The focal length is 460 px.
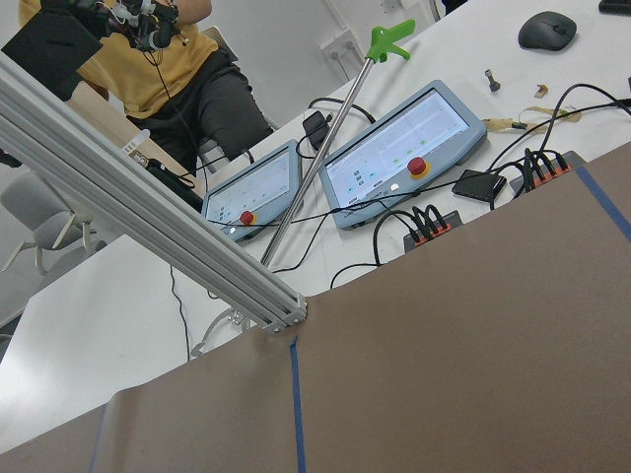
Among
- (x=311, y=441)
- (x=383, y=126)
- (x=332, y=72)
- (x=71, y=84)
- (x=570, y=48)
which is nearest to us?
(x=311, y=441)

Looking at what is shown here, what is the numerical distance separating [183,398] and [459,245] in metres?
0.449

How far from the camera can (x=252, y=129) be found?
4.447ft

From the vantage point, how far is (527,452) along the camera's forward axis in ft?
1.254

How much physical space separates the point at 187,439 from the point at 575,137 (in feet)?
2.272

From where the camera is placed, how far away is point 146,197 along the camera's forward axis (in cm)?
44.4

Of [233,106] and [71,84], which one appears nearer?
[71,84]

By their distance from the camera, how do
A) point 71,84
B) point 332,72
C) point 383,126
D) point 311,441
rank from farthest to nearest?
point 332,72, point 71,84, point 383,126, point 311,441

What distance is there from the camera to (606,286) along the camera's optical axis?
16.56 inches

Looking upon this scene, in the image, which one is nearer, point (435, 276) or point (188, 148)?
point (435, 276)

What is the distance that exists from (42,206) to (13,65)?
230.5 cm

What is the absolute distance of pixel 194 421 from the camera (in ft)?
2.068

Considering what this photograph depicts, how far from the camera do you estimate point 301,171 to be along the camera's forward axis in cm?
101.6

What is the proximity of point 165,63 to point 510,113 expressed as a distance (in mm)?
1087

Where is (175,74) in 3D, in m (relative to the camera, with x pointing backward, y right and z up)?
(-1.439, -0.444, 0.508)

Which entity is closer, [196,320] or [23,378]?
[196,320]

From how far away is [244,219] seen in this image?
0.967 meters

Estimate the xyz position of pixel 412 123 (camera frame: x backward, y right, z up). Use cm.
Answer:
(-84.8, 17.8, 20.7)

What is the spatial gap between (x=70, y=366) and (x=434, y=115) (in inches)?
41.14

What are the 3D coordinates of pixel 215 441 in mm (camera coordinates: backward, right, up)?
(-588, -131, -268)

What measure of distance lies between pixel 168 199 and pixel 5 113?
0.502 feet

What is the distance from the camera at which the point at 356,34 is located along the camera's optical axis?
2268mm

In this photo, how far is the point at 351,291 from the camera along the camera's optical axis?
0.598 metres
